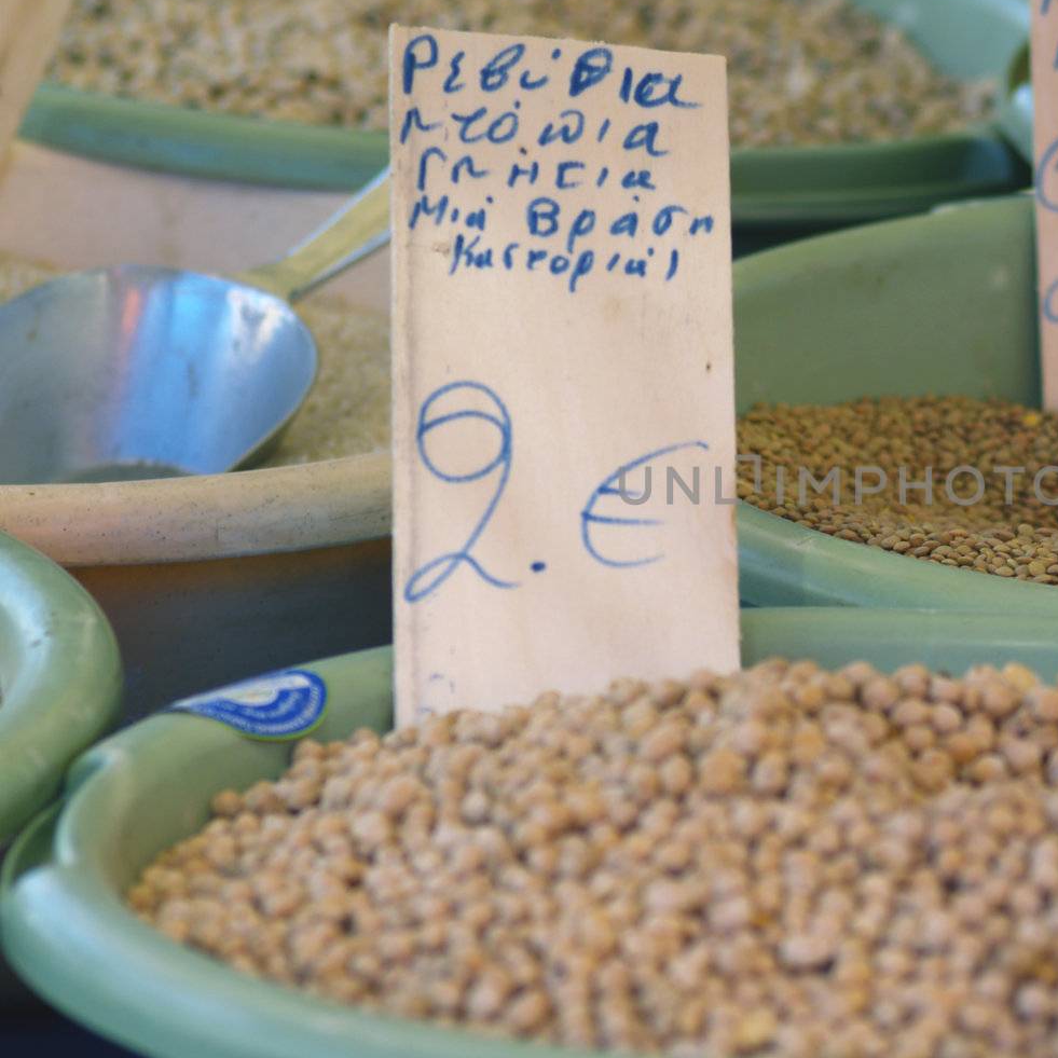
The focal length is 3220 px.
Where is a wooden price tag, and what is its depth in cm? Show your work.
Pixel: (557, 368)
Opposite edges: (557, 42), (561, 689)
Size in pixels = √((561 − 557)² + (689 − 42)²) = 647 px
True size ≈ 17.5 cm
Depth = focal length × true size ÷ size in pixels = 3220 × 17.5 ÷ 647 = 87.1 cm
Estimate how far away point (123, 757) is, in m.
0.811
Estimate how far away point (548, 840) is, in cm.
78.7
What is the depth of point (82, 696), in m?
0.830
